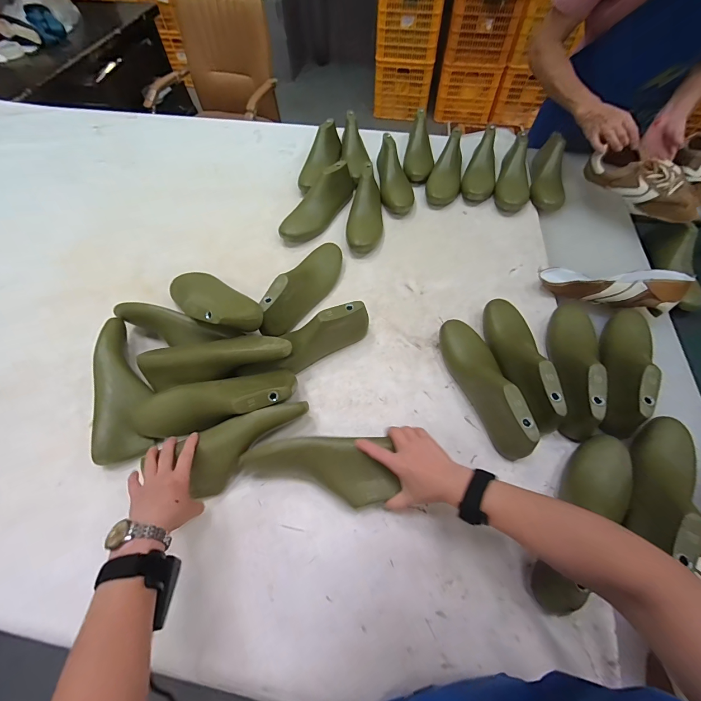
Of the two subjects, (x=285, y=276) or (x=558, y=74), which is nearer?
(x=285, y=276)

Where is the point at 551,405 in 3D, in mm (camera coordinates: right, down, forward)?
(311, 84, 511)

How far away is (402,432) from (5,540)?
637mm

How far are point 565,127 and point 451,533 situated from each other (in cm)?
108.5

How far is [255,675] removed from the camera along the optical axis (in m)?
0.426

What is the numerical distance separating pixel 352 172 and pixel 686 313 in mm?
872

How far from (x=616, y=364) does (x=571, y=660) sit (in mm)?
439

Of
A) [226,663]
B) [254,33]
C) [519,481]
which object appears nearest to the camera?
[226,663]

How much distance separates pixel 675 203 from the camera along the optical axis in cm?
74.2

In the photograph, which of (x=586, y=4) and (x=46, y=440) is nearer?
(x=46, y=440)

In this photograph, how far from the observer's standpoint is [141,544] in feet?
1.155

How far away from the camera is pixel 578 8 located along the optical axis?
0.749 m

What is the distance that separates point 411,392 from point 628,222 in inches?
29.69

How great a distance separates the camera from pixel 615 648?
0.419m

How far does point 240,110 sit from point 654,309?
2.082m

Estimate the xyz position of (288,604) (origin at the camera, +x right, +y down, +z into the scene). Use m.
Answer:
(-0.086, 0.352, 0.458)

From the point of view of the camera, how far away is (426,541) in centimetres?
49.2

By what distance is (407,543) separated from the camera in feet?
1.612

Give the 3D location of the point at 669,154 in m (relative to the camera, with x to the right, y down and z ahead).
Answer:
(0.733, -0.450, 0.757)

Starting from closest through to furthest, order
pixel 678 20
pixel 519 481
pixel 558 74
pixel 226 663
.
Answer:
1. pixel 226 663
2. pixel 519 481
3. pixel 678 20
4. pixel 558 74

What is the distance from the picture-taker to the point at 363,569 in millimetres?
475

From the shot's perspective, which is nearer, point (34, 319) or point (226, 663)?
point (226, 663)

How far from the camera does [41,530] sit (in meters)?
0.519
